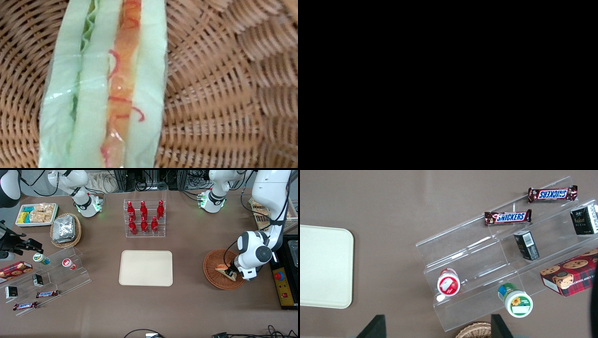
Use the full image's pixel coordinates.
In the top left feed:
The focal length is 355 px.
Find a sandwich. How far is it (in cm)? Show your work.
Location: (105, 111)
Edge pixels: (40, 118), (160, 128)
Apparent size = √((160 - 40)² + (128 - 118)²) = 120 px
True size ≈ 4.8 cm
Depth = focal length × true size / apparent size = 355 × 4.8 / 120 = 14.2 cm
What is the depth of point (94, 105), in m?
0.140
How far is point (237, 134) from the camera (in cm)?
23.0
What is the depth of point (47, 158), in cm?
13.5
